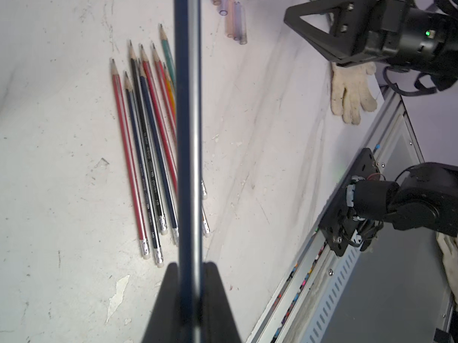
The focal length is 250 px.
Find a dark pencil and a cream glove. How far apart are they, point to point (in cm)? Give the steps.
Dark pencil: at (129, 85), depth ≈ 25.3 cm
Cream glove: at (351, 94), depth ≈ 46.9 cm
Gap across the image ≈ 35.7 cm
Depth gap = 46.9 − 25.3 = 21.6 cm
Distance = √(gap across the image² + depth gap²) = √(35.7² + 21.6²) = 41.7 cm
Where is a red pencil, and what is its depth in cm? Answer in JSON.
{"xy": [114, 68], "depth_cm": 24.7}
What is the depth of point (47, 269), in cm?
20.9
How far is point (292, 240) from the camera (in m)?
0.37
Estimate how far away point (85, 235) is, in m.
0.23
